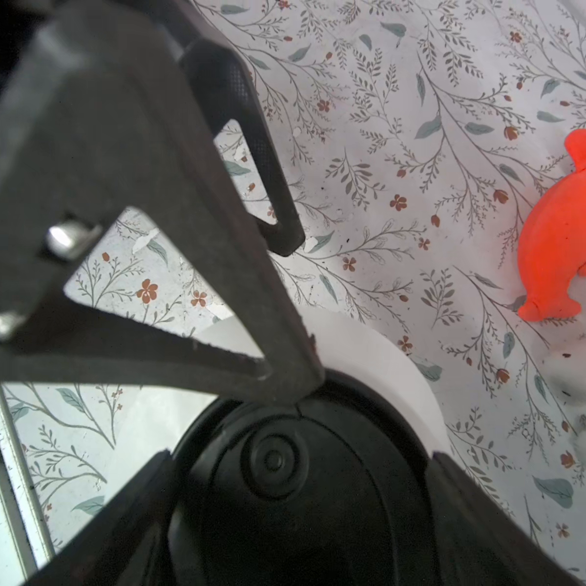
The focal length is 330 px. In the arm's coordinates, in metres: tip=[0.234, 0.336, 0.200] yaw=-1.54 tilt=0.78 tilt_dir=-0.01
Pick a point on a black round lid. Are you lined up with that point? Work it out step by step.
Black round lid: at (273, 461)
Spot straight below the gripper: (303, 474)
Gap right in the image ≈ -0.009 m
Gap up in the image ≈ 0.005 m
Image right, in the arm's axes = (cos(yaw), sin(yaw)) = (cos(-1.54), sin(-1.54)) = (0.031, -1.000)
Image up, in the arm's axes = (-sin(yaw), cos(yaw)) = (1.000, 0.031)
Move = gap right × image right + gap up × image up = -0.009 × (0.031, -1.000) + 0.005 × (1.000, 0.031) = (0.005, 0.009) m
New position = tip + move = (0.234, 0.336) + (0.005, 0.009) = (0.239, 0.345) m
Length of the move = √(0.005² + 0.009²) = 0.010 m
Lined up (within 0.02 m)? 0.010 < 0.02, so yes
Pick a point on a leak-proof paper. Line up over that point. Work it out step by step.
Leak-proof paper: at (368, 355)
Spot straight below the gripper: (303, 474)
Gap right in the image ≈ 0.022 m
Gap up in the image ≈ 0.033 m
Image right, in the arm's axes = (cos(yaw), sin(yaw)) = (cos(-1.54), sin(-1.54)) = (0.031, -1.000)
Image up, in the arm's axes = (-sin(yaw), cos(yaw)) = (1.000, 0.031)
Move = gap right × image right + gap up × image up = 0.022 × (0.031, -1.000) + 0.033 × (1.000, 0.031) = (0.034, -0.021) m
New position = tip + move = (0.234, 0.336) + (0.034, -0.021) = (0.268, 0.315) m
Length of the move = √(0.034² + (-0.021)²) = 0.040 m
Already lined up (within 0.02 m)? 0.040 ≥ 0.02, so no
